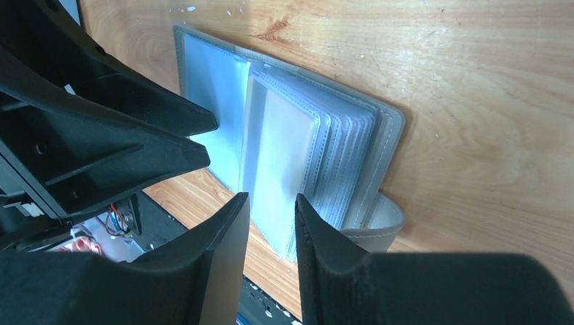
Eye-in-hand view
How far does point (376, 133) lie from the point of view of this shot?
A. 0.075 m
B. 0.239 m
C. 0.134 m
C. 0.134 m
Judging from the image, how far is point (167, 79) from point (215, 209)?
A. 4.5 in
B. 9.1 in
A. 4.5 in
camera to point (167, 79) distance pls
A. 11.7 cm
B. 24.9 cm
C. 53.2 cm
B. 24.9 cm
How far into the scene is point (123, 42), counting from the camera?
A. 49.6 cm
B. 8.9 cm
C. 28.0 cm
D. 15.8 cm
C. 28.0 cm
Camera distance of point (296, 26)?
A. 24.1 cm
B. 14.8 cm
B. 14.8 cm
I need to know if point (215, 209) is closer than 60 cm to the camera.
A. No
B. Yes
B. Yes
